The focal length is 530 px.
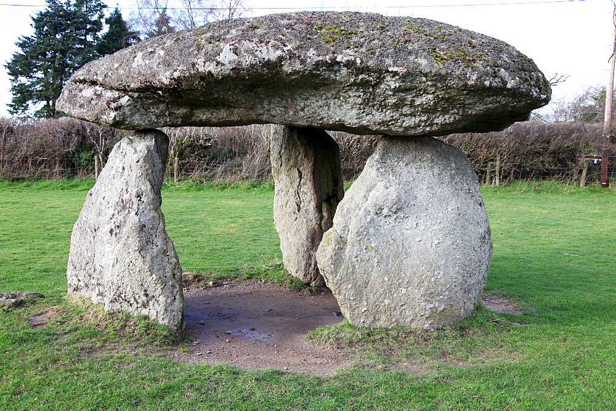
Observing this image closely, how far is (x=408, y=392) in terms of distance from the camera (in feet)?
14.7

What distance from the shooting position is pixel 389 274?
222 inches

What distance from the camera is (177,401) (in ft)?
14.1

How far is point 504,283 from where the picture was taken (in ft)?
27.7

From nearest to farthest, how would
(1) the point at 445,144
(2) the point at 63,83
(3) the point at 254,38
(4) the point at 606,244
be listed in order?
(3) the point at 254,38 → (1) the point at 445,144 → (4) the point at 606,244 → (2) the point at 63,83

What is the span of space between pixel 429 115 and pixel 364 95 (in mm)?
717

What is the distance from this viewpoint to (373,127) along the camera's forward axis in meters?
5.59

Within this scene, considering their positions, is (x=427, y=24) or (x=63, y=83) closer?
(x=427, y=24)

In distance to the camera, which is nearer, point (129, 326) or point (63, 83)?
point (129, 326)

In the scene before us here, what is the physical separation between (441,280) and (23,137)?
18.7 m

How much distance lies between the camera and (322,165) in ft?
26.3

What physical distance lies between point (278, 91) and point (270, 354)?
2706mm

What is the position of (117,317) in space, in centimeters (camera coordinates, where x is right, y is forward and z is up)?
(-203, 568, -119)

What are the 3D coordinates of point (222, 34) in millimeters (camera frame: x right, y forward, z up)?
(-843, 5258, 1695)

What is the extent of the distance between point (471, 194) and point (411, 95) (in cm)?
152

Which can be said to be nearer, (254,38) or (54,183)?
(254,38)

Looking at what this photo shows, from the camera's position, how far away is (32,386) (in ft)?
14.7

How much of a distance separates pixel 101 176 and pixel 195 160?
1370 centimetres

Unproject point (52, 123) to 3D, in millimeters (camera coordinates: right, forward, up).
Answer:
(-9467, 19688, 3042)

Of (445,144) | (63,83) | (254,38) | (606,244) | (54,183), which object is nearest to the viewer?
(254,38)

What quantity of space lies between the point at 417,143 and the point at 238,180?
14.4m

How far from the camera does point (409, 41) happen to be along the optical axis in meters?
5.27

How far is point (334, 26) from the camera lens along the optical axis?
5.40 meters
